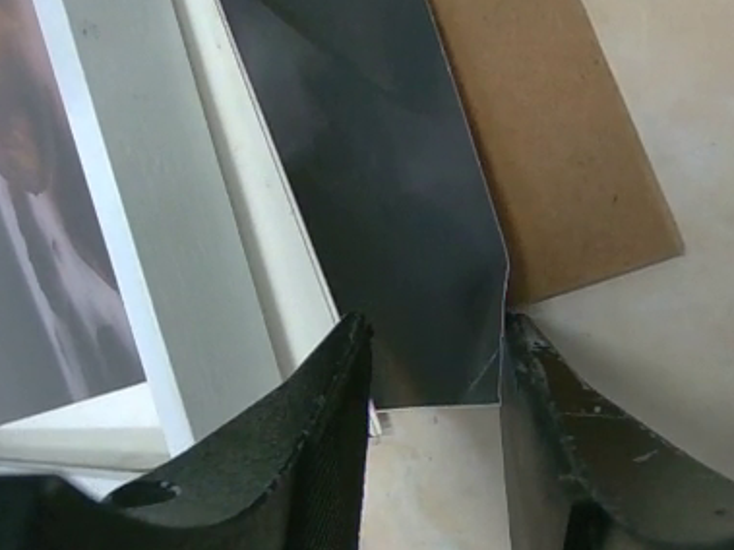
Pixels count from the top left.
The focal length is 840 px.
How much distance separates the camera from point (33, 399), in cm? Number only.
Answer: 30.2
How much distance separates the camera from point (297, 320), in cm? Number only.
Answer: 19.0
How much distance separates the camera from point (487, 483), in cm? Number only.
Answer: 16.5
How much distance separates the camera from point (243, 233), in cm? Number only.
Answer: 19.3
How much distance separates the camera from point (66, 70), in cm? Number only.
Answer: 16.9
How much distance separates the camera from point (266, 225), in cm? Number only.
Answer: 18.8
